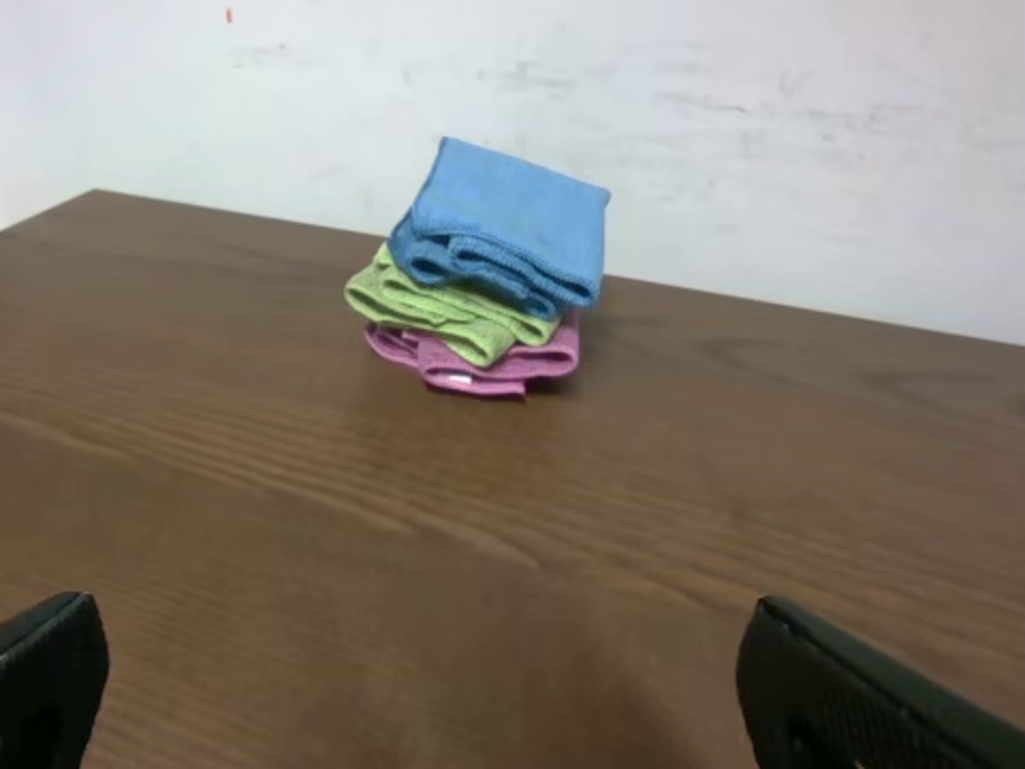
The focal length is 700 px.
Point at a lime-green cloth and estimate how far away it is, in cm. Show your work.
Position in the image: (445, 310)
Edge pixels: (355, 273), (526, 345)
Span in the image = √((526 - 355)² + (345 - 273)²) = 186 px
True span ≈ 11.6 cm
Depth = focal length · true span / span in the image = 700 · 11.6 / 186 = 43.7 cm
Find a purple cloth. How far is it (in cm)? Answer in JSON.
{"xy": [509, 364], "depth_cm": 42.5}
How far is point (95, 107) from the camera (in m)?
0.724
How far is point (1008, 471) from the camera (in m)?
0.406
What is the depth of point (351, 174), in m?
0.671
